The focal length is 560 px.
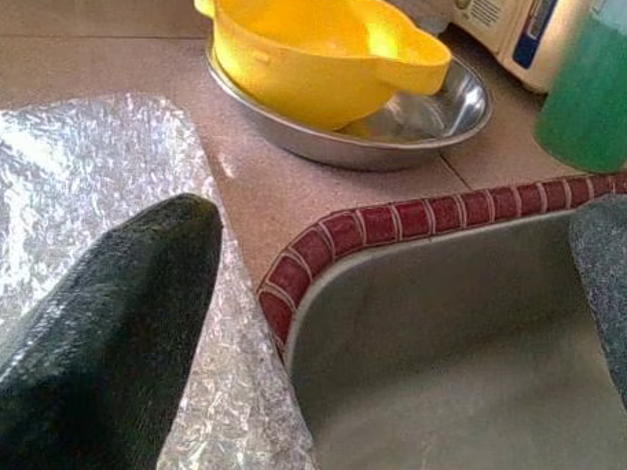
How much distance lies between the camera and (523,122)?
346 mm

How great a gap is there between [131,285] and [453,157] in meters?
0.260

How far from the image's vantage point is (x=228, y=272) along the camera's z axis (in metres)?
0.194

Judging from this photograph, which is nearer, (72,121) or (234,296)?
(234,296)

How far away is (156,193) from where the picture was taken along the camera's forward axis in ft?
0.725

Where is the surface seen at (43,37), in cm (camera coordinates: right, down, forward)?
(-16.1, -11.8, 33.3)

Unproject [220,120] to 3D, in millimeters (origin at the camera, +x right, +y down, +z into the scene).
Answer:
(-49, -61, 292)

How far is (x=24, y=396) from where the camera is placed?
0.187 ft

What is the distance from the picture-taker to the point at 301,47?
1.056ft

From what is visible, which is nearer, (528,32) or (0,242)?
(0,242)

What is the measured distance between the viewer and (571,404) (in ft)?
1.221

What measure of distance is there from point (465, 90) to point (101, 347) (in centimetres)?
29.6

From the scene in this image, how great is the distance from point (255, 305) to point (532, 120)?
25.1cm

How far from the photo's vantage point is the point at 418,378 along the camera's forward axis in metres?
0.341

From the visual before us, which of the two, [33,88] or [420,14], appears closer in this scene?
[33,88]

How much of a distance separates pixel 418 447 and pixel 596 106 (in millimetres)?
222

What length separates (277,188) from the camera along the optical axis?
0.848 feet

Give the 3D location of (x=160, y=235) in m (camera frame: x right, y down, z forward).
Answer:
(-0.021, 0.000, 0.080)

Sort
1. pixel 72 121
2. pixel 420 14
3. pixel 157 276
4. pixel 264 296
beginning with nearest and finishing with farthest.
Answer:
pixel 157 276, pixel 264 296, pixel 72 121, pixel 420 14

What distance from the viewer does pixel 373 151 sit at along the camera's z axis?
0.840ft

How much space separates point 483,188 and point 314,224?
10.2 cm

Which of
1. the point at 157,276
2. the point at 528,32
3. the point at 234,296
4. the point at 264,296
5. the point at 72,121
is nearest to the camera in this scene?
the point at 157,276

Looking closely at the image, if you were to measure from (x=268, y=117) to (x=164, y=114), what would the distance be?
51mm
